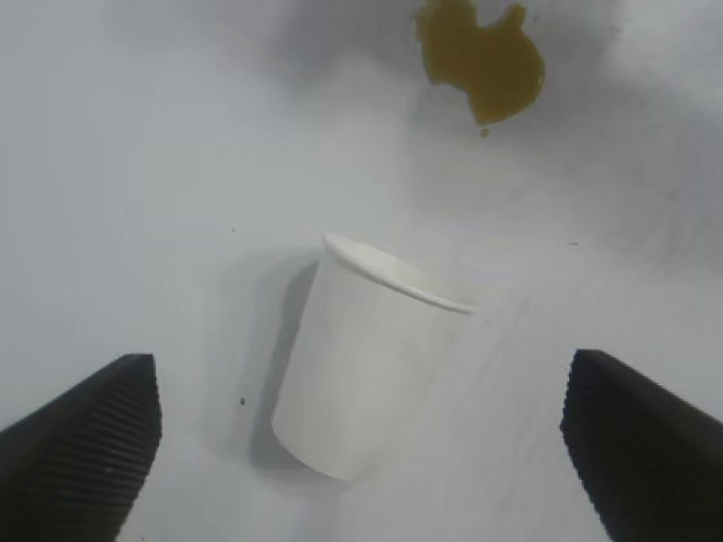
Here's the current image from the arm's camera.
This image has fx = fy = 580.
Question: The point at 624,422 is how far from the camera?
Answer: Approx. 10.1 centimetres.

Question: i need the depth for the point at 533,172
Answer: Approx. 28.0 centimetres.

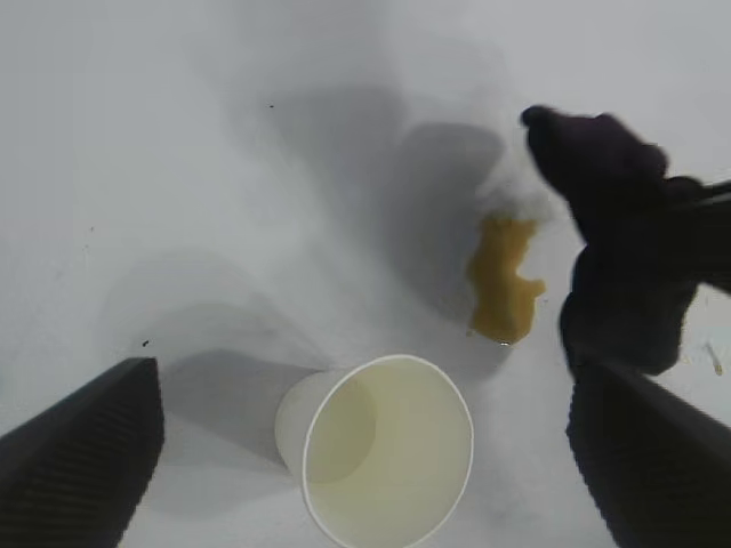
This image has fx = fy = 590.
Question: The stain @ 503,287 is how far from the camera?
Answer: Approx. 35.9 centimetres.

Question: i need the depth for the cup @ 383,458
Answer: Approx. 29.1 centimetres.

